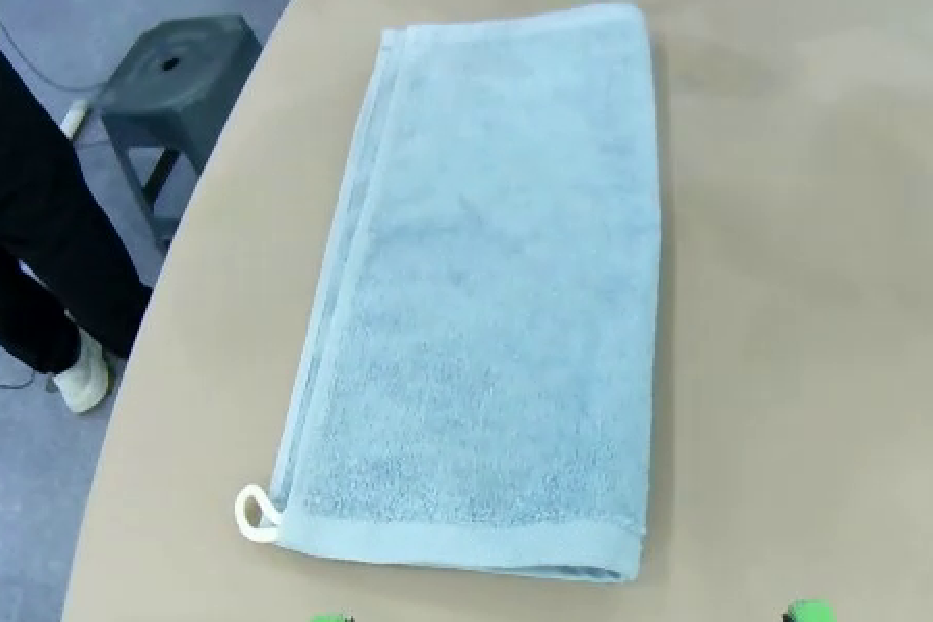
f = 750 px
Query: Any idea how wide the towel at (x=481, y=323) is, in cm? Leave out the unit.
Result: 17.6
